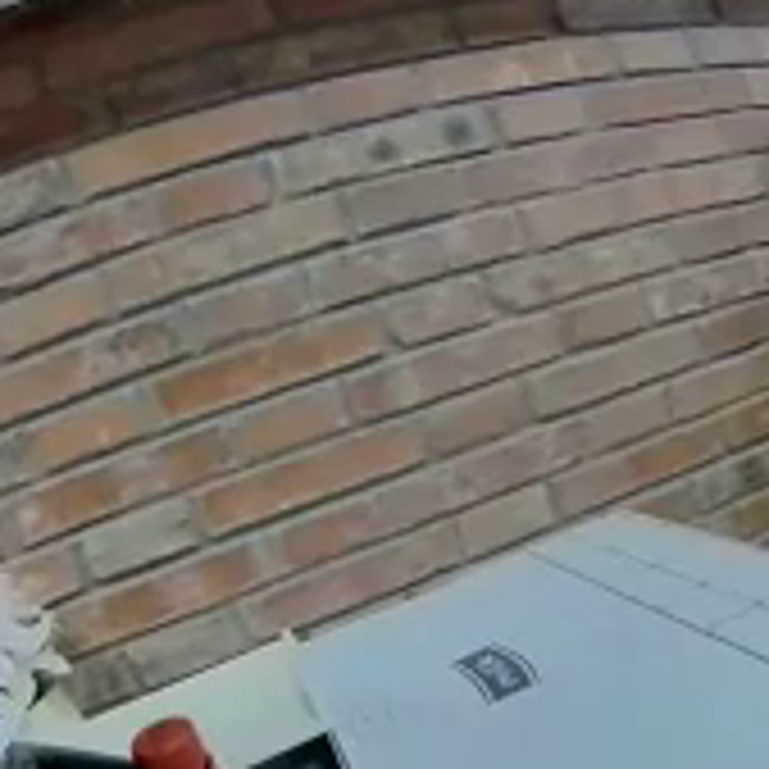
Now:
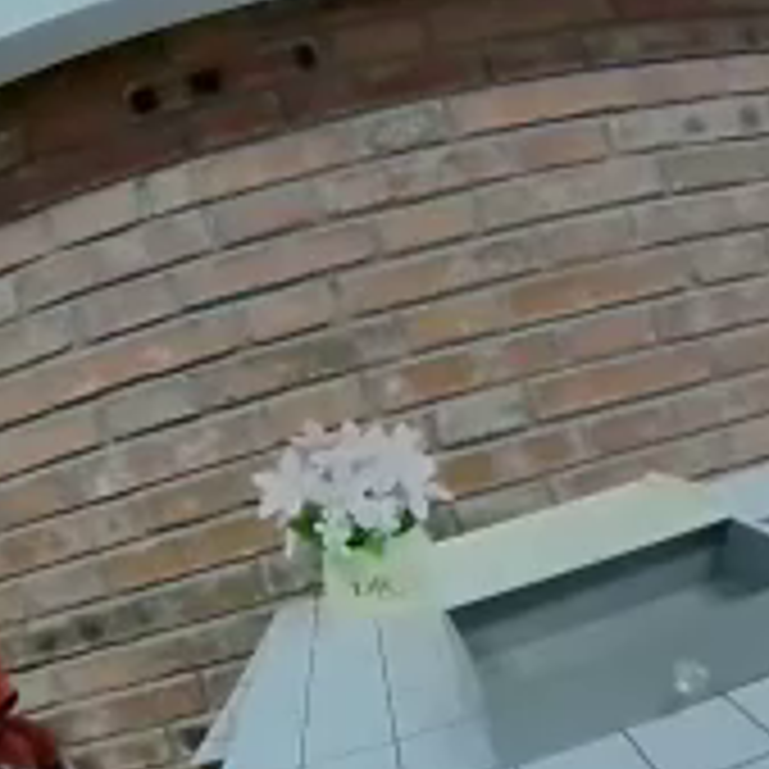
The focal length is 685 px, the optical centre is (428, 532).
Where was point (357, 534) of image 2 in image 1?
out of view
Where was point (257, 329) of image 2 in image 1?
out of view
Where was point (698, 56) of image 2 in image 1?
[387, 64]
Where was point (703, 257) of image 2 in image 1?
[403, 313]
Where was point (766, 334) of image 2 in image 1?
[496, 397]
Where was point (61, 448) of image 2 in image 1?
out of view
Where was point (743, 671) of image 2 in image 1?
out of view
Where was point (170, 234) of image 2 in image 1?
out of view
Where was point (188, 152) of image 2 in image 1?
out of view
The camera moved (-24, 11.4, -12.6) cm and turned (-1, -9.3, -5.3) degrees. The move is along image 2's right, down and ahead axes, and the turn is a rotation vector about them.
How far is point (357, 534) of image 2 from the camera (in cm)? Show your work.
Same point in image 1: out of view, so can't triangulate
Estimated depth ~ 64.2 cm
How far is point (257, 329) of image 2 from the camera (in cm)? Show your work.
Same point in image 1: out of view, so can't triangulate
Estimated depth ~ 77.2 cm
